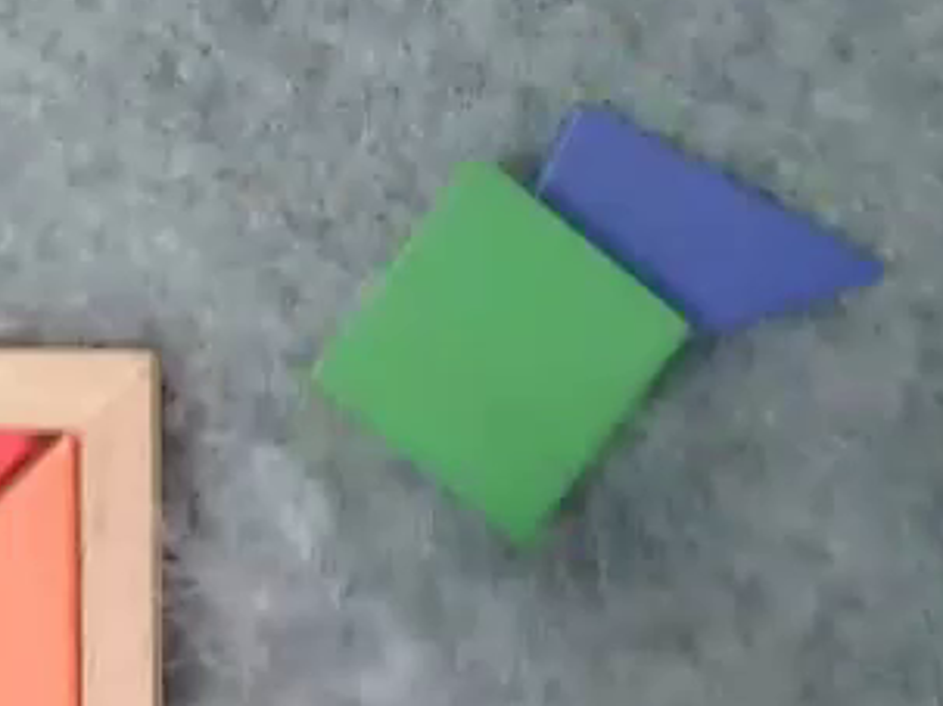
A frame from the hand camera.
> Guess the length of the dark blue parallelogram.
4.0 cm
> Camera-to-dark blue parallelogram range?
18.9 cm
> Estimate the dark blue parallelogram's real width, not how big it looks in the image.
1.9 cm
